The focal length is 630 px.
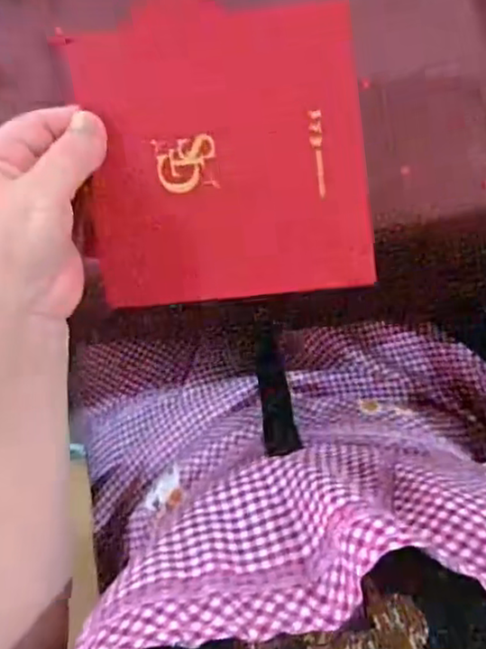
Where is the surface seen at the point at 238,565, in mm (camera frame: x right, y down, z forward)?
(-1, 102, 287)

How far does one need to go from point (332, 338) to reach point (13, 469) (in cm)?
32.9

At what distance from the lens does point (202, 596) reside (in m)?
0.27

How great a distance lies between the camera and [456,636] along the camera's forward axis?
0.772 ft

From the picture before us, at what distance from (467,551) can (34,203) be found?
23.1cm

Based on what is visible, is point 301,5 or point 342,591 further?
point 301,5

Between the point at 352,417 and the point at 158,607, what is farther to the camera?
the point at 352,417

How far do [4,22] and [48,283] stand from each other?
0.21 meters

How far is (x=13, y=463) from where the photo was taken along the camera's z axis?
0.30 m

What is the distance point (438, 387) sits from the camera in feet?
1.68

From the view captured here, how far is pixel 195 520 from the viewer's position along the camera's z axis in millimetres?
312

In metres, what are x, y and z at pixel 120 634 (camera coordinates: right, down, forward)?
(-0.045, 0.113, 0.250)

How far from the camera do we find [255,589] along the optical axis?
0.27 m

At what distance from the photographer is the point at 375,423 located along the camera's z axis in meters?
0.45

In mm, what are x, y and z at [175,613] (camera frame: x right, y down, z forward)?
(-25, 109, 257)

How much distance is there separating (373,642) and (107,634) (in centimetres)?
9.9

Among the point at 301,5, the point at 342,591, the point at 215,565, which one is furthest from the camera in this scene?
the point at 301,5

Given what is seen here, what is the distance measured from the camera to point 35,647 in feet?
1.10

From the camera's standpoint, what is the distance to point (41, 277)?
0.29m

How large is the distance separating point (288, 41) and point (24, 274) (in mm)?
271

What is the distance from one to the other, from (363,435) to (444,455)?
0.178 ft

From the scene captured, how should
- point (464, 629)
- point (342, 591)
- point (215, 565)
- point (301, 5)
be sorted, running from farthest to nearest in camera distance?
1. point (301, 5)
2. point (215, 565)
3. point (342, 591)
4. point (464, 629)

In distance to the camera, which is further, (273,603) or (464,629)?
(273,603)
